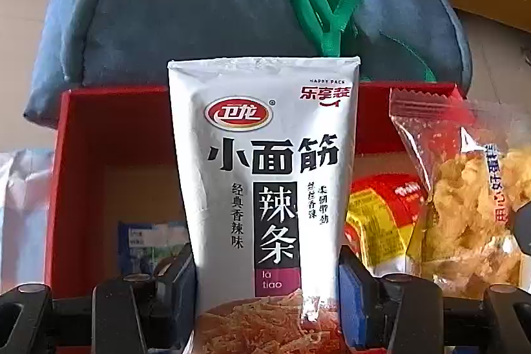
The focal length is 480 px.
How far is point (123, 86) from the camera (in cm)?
30.1
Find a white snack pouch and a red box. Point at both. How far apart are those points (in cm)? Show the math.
White snack pouch: pixel (263, 130), depth ≈ 15.6 cm
Red box: pixel (115, 171), depth ≈ 33.3 cm
Offset in the image plane ≈ 11.1 cm
Depth offset = 33.3 - 15.6 = 17.7 cm
Straight-line distance = sqrt(offset in the image plane^2 + depth offset^2) = sqrt(11.1^2 + 17.7^2) = 20.9 cm
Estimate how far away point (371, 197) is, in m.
0.328
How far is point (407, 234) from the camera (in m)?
0.308
